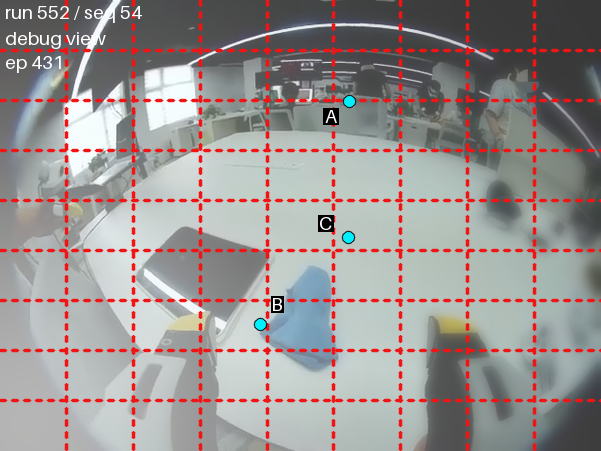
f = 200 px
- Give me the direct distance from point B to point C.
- Somewhere around 19.9 cm.
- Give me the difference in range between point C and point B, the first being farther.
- About 12.3 cm further away.
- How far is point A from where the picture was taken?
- 127.7 cm.
